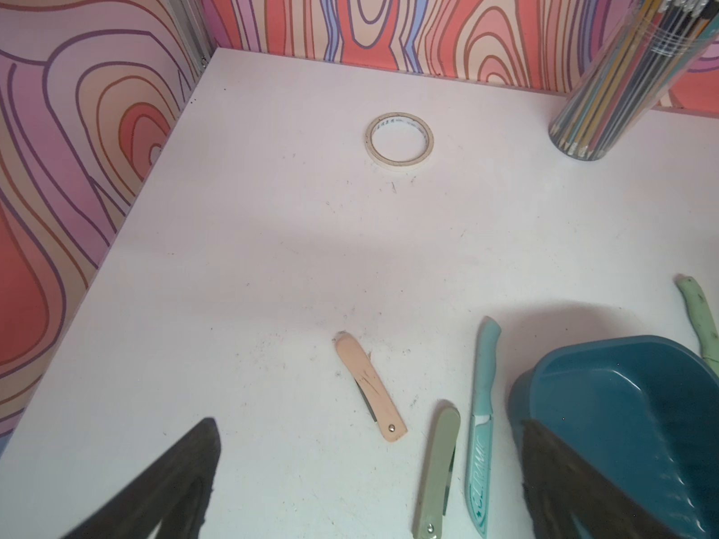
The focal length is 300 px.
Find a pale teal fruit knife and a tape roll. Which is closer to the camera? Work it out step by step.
Pale teal fruit knife: at (488, 335), depth ≈ 30.0 cm
Tape roll: at (395, 117), depth ≈ 41.8 cm
Depths: 30.0 < 41.8
Closer: pale teal fruit knife
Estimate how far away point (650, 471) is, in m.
0.264
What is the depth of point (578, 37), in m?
0.423
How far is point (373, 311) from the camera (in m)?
0.316
